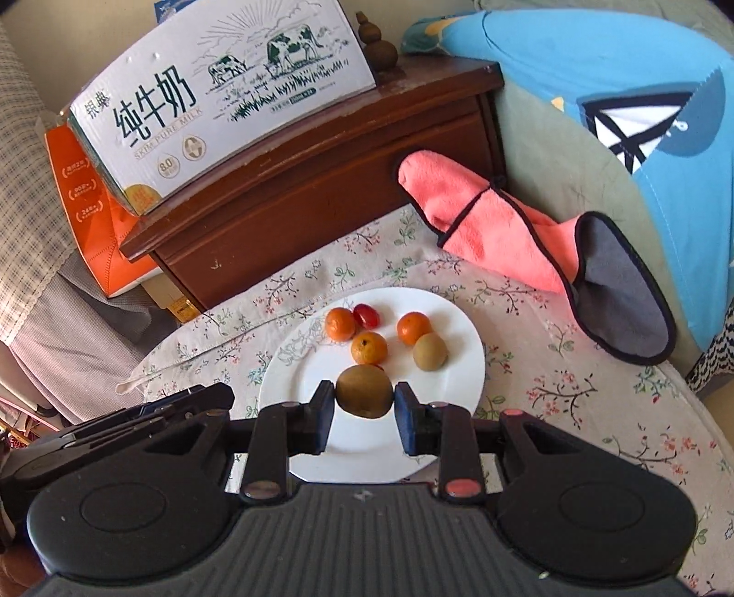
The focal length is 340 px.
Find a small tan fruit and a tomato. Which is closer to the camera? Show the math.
Small tan fruit: at (430, 351), depth ≈ 26.3 cm
Tomato: at (367, 316), depth ≈ 32.1 cm
Depths: 26.3 < 32.1
Closer to the camera: small tan fruit
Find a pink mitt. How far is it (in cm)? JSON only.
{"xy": [481, 229], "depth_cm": 34.0}
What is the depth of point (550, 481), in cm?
5.3
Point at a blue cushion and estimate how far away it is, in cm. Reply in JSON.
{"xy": [596, 69], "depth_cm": 15.1}
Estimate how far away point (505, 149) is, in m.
0.37
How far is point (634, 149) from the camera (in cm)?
15.7
